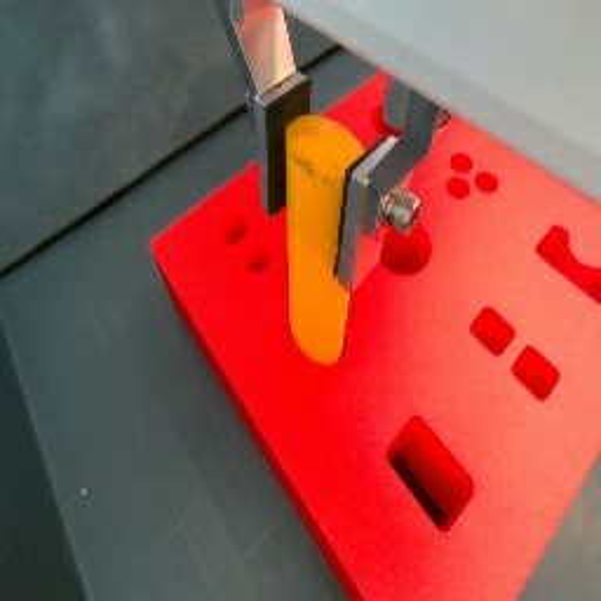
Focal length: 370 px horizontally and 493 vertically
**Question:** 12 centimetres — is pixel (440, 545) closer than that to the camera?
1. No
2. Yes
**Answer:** 1

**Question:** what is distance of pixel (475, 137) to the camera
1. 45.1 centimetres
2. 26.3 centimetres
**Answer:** 2

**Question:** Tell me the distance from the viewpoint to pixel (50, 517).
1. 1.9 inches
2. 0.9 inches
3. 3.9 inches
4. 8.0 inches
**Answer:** 4

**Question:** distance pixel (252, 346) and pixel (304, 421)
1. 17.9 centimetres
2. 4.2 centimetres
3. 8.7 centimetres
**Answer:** 2

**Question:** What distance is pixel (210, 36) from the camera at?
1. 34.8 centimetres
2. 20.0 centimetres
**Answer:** 1

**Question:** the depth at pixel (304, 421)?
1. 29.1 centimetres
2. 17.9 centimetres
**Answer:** 2

